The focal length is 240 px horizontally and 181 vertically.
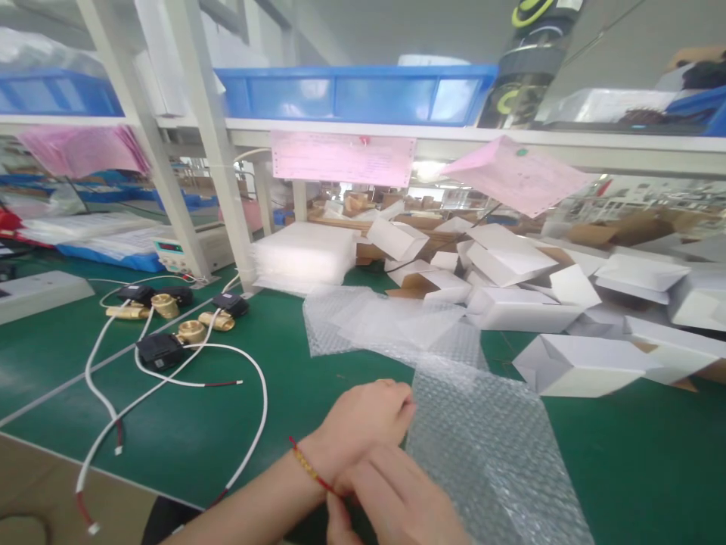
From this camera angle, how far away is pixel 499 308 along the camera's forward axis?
1.640 feet

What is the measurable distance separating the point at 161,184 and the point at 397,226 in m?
0.58

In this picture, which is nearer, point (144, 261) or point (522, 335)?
point (522, 335)

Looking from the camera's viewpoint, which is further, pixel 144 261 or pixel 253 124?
pixel 144 261

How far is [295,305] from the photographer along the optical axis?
1.872ft

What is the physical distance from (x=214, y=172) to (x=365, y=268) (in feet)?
1.77

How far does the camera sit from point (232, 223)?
1.634ft

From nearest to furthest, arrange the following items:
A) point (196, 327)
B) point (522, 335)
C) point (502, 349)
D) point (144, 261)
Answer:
1. point (196, 327)
2. point (502, 349)
3. point (522, 335)
4. point (144, 261)

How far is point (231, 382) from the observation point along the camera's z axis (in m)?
0.36

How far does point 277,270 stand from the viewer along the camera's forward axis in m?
0.57

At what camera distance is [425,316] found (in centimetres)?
53.0

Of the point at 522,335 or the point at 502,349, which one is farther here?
the point at 522,335

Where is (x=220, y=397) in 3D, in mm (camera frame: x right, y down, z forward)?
(-209, 244, 338)

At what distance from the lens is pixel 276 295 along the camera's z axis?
608 millimetres

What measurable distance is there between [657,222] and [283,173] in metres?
1.10

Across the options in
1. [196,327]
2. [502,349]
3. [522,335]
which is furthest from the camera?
[522,335]

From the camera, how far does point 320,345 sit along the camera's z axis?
449 millimetres

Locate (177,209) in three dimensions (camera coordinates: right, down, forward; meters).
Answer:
(-0.408, -0.183, 0.514)

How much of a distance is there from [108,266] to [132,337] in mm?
437

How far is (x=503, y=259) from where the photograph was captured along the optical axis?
1.742ft

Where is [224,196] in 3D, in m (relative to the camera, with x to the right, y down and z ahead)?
(-0.267, -0.194, 0.457)

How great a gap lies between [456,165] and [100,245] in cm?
92.3

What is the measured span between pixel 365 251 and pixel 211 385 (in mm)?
675
